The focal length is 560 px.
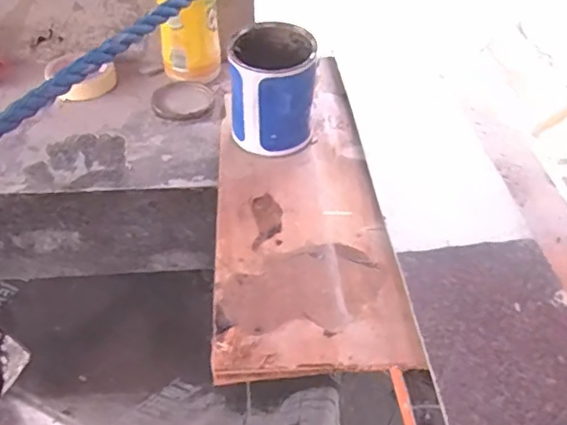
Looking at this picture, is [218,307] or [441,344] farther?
[218,307]

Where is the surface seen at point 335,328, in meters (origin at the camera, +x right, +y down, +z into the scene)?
(0.046, 0.102, 0.489)

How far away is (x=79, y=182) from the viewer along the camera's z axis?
0.668 meters

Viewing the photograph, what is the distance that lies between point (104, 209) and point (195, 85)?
250 mm

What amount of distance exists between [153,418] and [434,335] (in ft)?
3.020

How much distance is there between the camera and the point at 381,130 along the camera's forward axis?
2.285 feet

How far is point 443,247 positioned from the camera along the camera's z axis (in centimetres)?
54.2

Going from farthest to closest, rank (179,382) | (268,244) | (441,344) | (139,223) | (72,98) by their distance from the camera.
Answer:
(179,382) → (72,98) → (139,223) → (268,244) → (441,344)

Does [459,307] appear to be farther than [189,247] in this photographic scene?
No

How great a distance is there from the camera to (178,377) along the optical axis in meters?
1.121

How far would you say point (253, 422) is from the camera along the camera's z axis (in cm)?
127.3

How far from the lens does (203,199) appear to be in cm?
68.5

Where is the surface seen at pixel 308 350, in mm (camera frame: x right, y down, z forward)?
(22, 117, 473)

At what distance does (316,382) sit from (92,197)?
0.723 m

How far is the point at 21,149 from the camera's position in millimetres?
713

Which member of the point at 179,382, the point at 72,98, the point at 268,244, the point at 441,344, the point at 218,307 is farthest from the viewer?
the point at 179,382

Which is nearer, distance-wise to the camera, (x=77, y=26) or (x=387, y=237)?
(x=387, y=237)

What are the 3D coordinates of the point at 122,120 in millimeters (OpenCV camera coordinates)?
(-219, -126, 763)

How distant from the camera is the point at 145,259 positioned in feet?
2.447

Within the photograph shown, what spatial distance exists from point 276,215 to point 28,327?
1.897ft

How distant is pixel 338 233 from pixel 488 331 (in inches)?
6.91

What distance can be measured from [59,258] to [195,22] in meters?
0.369

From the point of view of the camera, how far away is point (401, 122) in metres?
0.720
